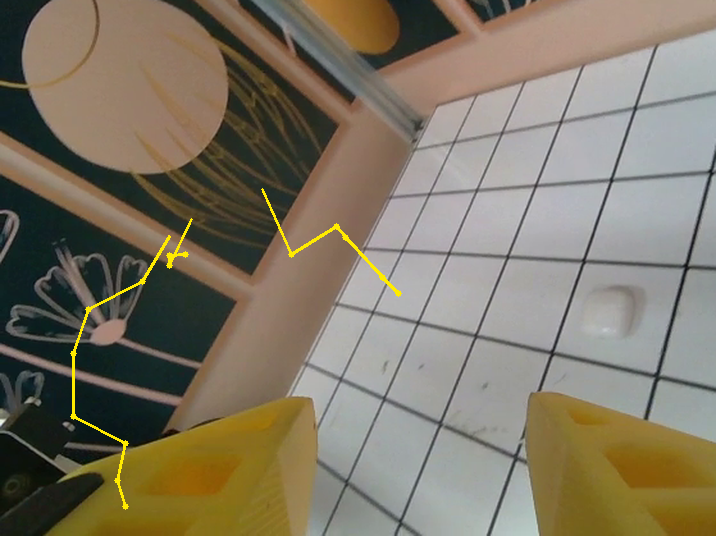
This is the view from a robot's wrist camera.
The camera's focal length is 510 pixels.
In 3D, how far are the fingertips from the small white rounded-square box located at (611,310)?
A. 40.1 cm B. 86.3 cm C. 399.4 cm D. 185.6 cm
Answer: A
